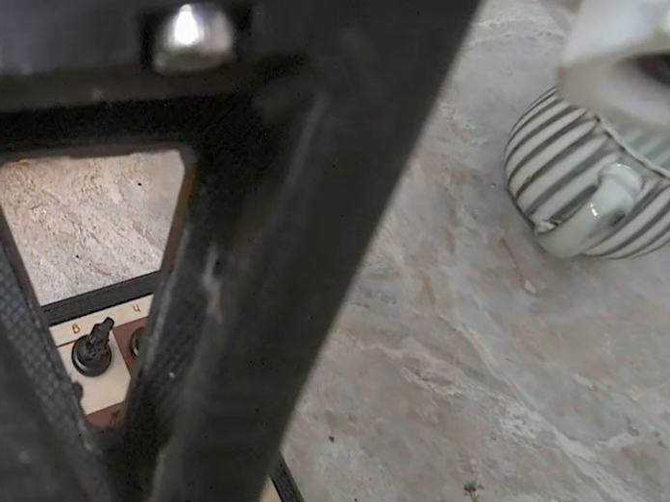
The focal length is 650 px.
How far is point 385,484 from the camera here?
13.20 inches

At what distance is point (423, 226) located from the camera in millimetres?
428

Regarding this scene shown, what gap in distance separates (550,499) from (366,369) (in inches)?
4.03

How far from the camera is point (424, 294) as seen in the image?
0.403 metres

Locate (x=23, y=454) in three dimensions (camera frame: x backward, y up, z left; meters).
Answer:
(-0.056, -0.018, 0.029)

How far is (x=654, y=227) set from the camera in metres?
0.426

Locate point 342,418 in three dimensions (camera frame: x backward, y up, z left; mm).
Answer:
(-341, -78, 0)

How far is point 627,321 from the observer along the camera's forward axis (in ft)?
1.520

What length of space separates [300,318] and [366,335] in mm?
313

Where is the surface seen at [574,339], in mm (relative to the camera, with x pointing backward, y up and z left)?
(-438, -47, -123)

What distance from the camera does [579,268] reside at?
469mm

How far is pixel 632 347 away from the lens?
45.4cm

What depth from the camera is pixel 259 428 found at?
64mm

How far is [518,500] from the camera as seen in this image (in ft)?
1.205
